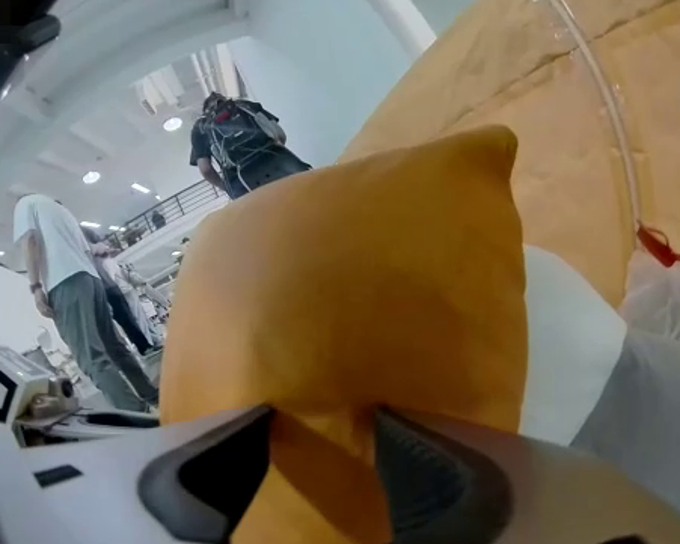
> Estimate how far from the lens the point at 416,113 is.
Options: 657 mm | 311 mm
657 mm
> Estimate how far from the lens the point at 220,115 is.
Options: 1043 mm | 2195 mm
1043 mm
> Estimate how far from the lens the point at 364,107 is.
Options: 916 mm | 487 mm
916 mm
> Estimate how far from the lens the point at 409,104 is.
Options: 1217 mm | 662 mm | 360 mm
662 mm
